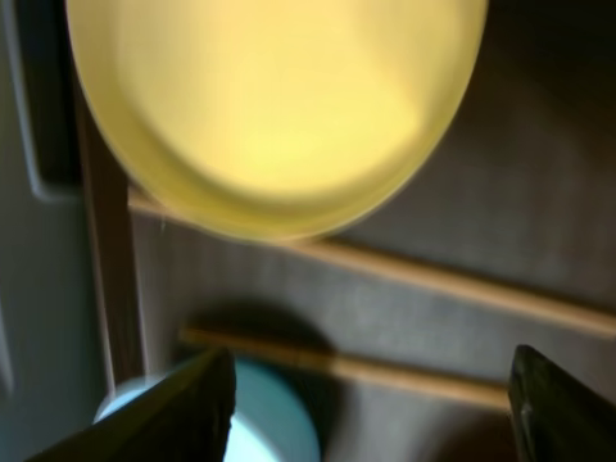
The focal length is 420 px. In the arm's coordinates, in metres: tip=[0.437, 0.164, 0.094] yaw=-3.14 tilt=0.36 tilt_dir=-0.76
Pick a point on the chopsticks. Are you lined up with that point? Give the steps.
Chopsticks: at (474, 289)
Where the gripper would land: (425, 269)
Offset right in the picture ≈ 0.021 m
Offset up in the picture ≈ -0.007 m
Picture right, in the arm's axes = (cos(yaw), sin(yaw)) = (cos(-3.14), sin(-3.14)) = (-1.000, -0.002)
Picture up, in the arm's axes = (-sin(yaw), cos(yaw)) = (0.002, -1.000)
Move = offset right × picture right + offset up × picture up = 0.021 × (-1.000, -0.002) + (-0.007) × (0.002, -1.000) = (-0.021, 0.007) m
Goal = tip + move = (0.437, 0.164) + (-0.021, 0.007) = (0.416, 0.171) m
Distance to move = √((-0.021)² + 0.007²) = 0.022 m
Lined up (within 0.02 m)? 0.022 ≥ 0.02, so no
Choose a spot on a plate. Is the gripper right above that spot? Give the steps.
Plate: at (276, 104)
Where the gripper would land: (425, 269)
Offset right in the picture ≈ -0.071 m
Offset up in the picture ≈ 0.073 m
Picture right, in the arm's axes = (cos(yaw), sin(yaw)) = (cos(-3.14), sin(-3.14)) = (-1.000, -0.002)
Picture up, in the arm's axes = (-sin(yaw), cos(yaw)) = (0.002, -1.000)
Move = offset right × picture right + offset up × picture up = -0.071 × (-1.000, -0.002) + 0.073 × (0.002, -1.000) = (0.071, -0.073) m
Goal = tip + move = (0.437, 0.164) + (0.071, -0.073) = (0.508, 0.091) m
Distance to move = √(0.071² + (-0.073)²) = 0.102 m
Lined up (within 0.02 m)? 0.102 ≥ 0.02, so no
